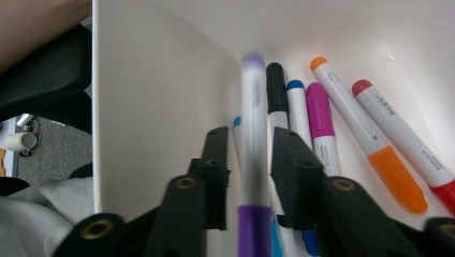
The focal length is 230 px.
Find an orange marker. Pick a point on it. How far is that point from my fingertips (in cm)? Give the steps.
Where the fingertips would meet: at (245, 142), depth ≈ 11.2 cm
Orange marker: at (384, 161), depth ≈ 16.1 cm
Ahead = object depth − fingertip depth = 16.1 − 11.2 = 4.9 cm
Right of the fingertips ≈ 10.1 cm
Down from the fingertips ≈ 1.6 cm
Straight-line distance = √(ahead² + right² + down²) = √(4.9² + 10.1² + 1.6²) = 11.3 cm
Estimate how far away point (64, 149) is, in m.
1.104
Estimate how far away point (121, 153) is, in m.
0.068
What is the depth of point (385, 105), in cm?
17.0
